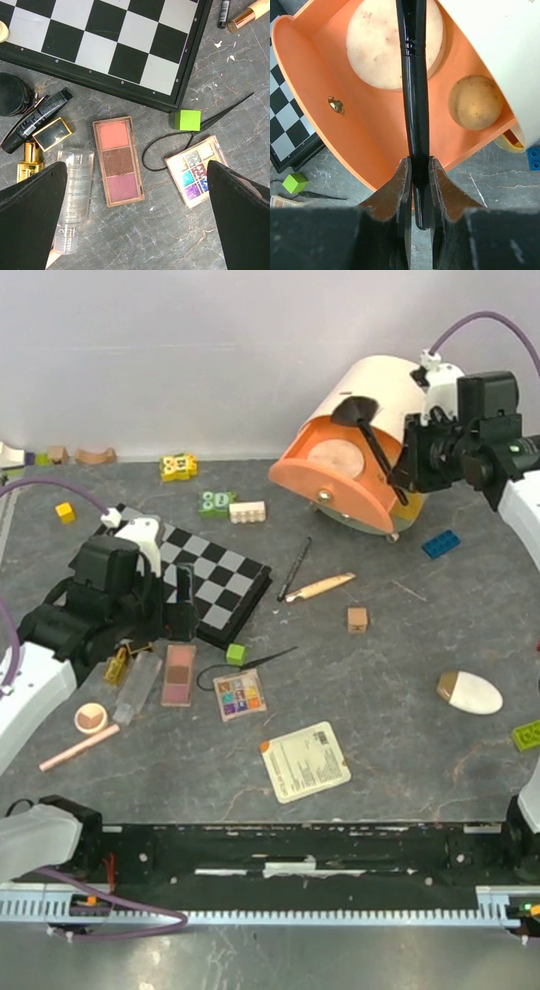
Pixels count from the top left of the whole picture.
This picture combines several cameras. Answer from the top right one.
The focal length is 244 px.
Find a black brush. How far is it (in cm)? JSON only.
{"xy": [411, 84], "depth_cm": 12.7}
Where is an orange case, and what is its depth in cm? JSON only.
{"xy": [305, 73], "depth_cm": 18.3}
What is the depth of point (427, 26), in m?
0.193
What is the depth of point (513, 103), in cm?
14.3
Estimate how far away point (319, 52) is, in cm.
23.6
